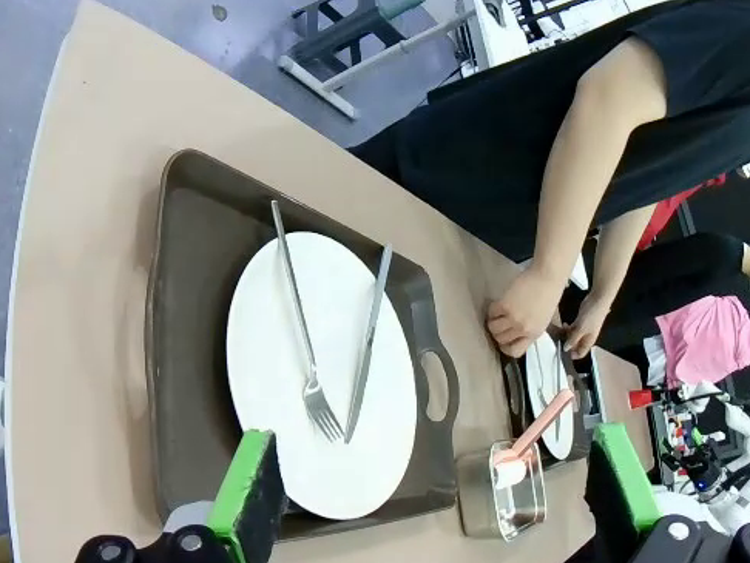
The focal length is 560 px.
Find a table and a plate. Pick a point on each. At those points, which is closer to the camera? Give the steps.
Table: pixel (76, 295), depth ≈ 30.8 cm
Plate: pixel (267, 372), depth ≈ 42.2 cm
Comparison: 30.8 < 42.2
Closer to the camera: table
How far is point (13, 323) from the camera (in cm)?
26.3
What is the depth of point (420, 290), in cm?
67.7
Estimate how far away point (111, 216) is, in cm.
34.5
